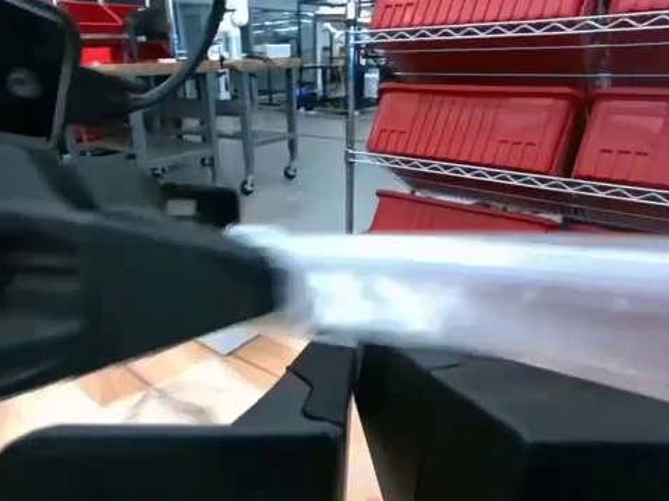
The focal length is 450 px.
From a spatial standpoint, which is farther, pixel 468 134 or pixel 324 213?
pixel 324 213

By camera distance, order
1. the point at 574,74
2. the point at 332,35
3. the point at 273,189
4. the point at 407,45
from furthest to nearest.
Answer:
the point at 332,35 → the point at 273,189 → the point at 407,45 → the point at 574,74

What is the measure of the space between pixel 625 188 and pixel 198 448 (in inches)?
45.58

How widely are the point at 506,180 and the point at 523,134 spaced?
120 mm

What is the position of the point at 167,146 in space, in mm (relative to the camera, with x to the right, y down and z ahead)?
(-1340, -833, 3541)

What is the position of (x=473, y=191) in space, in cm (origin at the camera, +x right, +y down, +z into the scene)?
(39.2, -16.9, 131.6)

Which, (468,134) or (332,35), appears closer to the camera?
(468,134)

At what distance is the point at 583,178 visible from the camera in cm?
105.5

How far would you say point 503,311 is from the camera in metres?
0.08

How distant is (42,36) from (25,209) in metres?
0.08

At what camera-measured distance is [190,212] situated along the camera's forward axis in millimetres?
188

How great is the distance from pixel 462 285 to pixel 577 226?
123.9 centimetres

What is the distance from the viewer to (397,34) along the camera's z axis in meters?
1.19

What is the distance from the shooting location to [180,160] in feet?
10.82

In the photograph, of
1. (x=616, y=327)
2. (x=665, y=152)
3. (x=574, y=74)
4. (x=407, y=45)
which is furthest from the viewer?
(x=407, y=45)

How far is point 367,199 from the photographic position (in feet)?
9.22

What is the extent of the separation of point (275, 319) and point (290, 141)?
4.06m

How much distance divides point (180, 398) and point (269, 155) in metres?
4.04

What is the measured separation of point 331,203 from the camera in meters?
3.34

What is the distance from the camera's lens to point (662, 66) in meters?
1.00

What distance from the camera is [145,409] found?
0.40 metres

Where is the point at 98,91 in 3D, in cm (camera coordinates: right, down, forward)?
(-9.1, -6.1, 16.7)

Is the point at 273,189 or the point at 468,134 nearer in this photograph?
the point at 468,134
